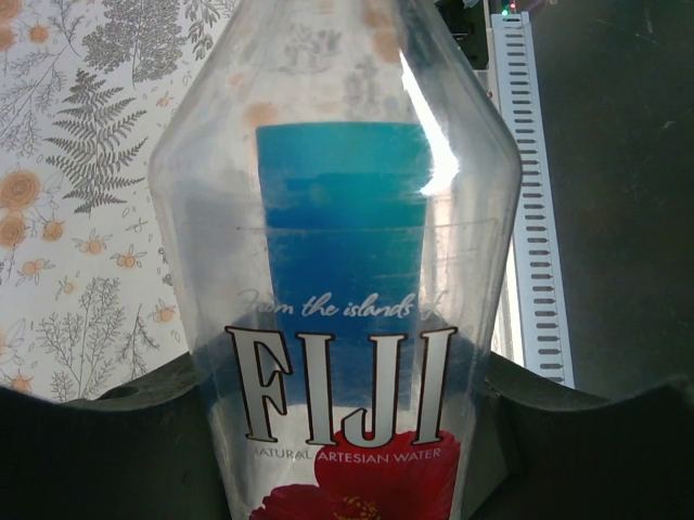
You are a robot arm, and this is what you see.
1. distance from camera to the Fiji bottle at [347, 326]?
Roughly 2.3 inches.
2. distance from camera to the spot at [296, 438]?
Roughly 2.6 inches.
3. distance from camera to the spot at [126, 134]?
Roughly 16.2 inches.
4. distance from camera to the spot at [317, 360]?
Roughly 2.4 inches.
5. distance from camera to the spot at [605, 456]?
Roughly 1.7 inches.
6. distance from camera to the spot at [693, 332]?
Roughly 14.4 inches.
